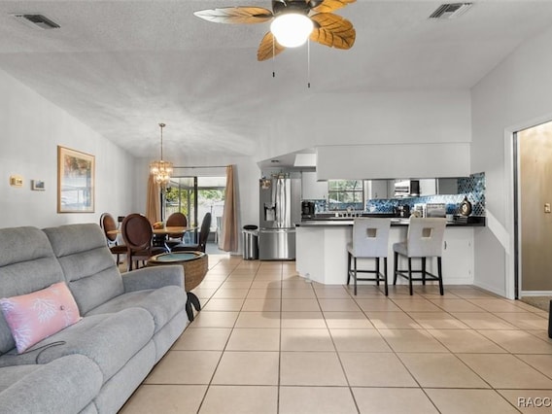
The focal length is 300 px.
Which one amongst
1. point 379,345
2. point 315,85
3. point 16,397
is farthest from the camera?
point 315,85

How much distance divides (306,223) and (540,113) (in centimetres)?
293

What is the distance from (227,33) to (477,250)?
422cm

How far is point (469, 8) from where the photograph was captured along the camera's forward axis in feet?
8.82

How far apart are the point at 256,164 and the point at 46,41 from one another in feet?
14.6

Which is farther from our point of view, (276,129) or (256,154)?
(256,154)

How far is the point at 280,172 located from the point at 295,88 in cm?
276

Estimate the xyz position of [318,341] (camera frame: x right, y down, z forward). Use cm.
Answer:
(35, 112, 252)

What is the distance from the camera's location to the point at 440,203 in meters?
4.88

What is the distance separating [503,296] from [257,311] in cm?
301

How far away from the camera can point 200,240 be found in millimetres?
4778

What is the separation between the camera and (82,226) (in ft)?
8.35

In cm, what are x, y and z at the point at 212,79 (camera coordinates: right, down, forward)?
(-87, -174, 416)

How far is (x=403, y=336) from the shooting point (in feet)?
8.53

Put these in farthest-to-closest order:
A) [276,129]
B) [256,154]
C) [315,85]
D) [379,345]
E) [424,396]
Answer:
[256,154]
[276,129]
[315,85]
[379,345]
[424,396]

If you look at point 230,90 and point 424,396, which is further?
point 230,90

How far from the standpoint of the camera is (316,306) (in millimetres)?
3410

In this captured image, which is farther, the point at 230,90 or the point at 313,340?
the point at 230,90

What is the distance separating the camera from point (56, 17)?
2.87m

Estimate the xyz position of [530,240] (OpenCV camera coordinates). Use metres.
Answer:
(3.11, 0.41, 3.68)

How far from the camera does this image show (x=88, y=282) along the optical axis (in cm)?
229

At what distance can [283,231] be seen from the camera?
6.43 metres

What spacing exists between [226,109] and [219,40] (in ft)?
6.13
